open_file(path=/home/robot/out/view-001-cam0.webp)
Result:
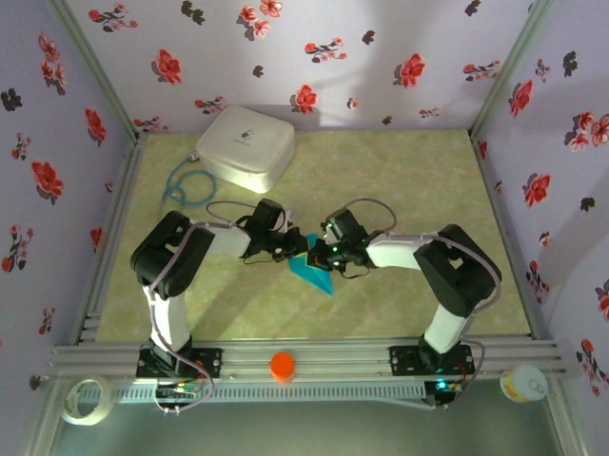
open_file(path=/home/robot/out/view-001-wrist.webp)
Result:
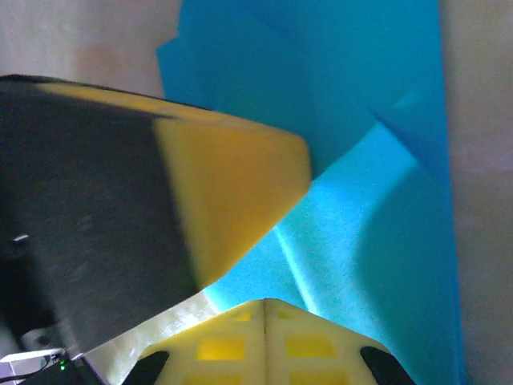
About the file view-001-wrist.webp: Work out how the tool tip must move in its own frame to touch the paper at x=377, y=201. right 0.027 meters / up 0.038 meters / back 0.001 meters
